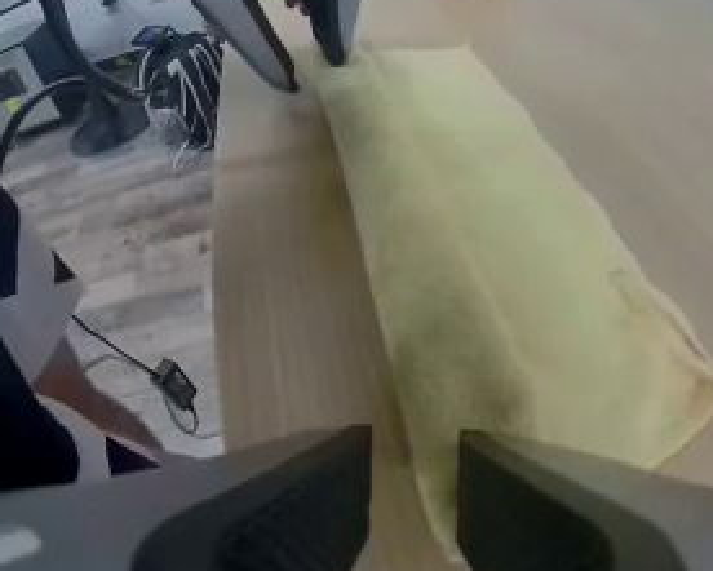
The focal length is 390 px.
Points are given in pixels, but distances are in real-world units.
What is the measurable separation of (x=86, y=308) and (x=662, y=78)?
1.408 metres

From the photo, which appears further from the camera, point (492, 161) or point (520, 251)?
point (492, 161)

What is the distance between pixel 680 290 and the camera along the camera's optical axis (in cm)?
13.4

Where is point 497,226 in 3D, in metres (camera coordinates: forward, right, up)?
(0.161, 0.061, 0.026)

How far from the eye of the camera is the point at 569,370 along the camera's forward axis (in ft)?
0.407

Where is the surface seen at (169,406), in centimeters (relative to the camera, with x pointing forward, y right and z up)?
(93.4, -46.5, -30.3)

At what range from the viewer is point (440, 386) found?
0.441 ft

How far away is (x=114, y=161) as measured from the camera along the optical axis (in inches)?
58.59

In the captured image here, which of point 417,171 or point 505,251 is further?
point 417,171

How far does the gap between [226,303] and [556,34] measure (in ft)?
1.111

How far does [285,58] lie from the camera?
0.206 meters

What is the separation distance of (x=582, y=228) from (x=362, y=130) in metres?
0.124

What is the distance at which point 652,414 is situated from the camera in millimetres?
111

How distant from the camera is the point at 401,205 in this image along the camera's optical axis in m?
0.170

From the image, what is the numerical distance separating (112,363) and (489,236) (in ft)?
3.747

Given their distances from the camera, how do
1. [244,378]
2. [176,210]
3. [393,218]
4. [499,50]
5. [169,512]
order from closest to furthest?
1. [169,512]
2. [244,378]
3. [393,218]
4. [499,50]
5. [176,210]

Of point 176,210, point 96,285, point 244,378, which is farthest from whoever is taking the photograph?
point 176,210

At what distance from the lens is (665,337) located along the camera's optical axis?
0.408 ft

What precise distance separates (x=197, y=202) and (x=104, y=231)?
356 mm

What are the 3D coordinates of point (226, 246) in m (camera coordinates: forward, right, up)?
(0.168, -0.057, 0.016)

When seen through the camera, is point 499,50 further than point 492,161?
Yes

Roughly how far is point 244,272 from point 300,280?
25mm

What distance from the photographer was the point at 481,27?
280 millimetres
